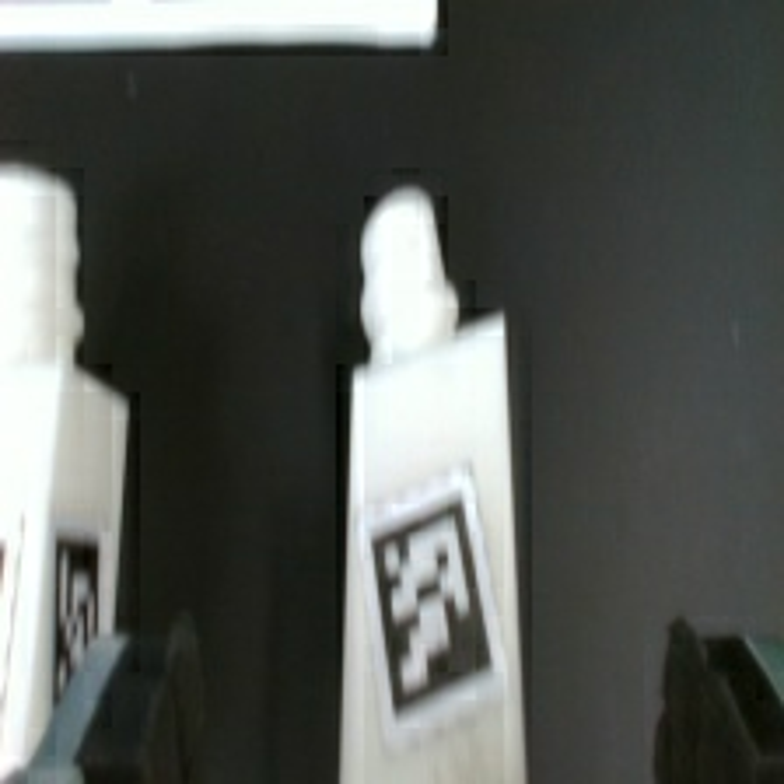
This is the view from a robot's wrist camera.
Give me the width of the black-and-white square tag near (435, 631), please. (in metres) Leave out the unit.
0.024
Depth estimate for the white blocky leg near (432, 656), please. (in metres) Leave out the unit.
0.107
